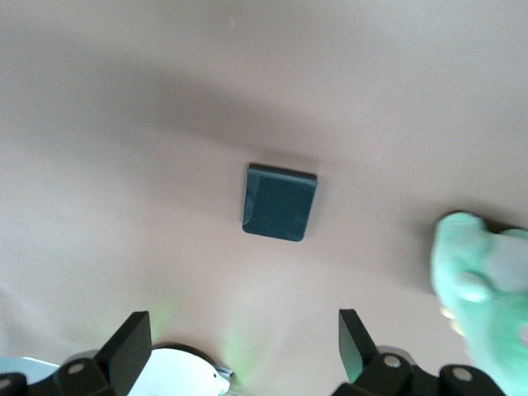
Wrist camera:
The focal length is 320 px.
Q1. If you traced a finger across the picture starting from its right side, would it hit the phone at pixel (280, 202) after the green plush toy at pixel (487, 280)?
A1. yes

Q2. If the photo were rotated 180 degrees, would the phone at pixel (280, 202) be to the left or right of the green plush toy at pixel (487, 280)?
A2. right

Q3. If the items were numbered upward starting from the bottom of the picture, which of the green plush toy at pixel (487, 280) or the phone at pixel (280, 202) gets the smaller number?
A3. the green plush toy

